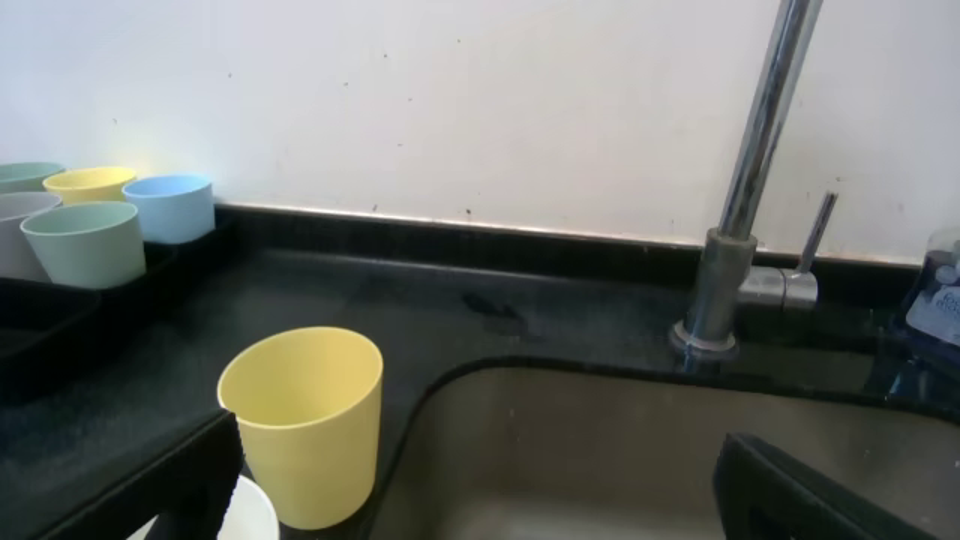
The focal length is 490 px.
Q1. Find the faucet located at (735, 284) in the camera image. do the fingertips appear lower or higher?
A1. Lower.

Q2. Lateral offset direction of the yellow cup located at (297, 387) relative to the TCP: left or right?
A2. Left.

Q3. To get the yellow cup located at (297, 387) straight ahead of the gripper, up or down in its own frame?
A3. Down.

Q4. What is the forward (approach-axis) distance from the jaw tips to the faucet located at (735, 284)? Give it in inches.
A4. About 10.3 in.

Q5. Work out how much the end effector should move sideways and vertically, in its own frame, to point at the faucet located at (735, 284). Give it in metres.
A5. Right 0.193 m, then down 0.108 m.

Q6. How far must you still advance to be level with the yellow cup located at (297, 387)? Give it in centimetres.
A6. About 13.9 cm.

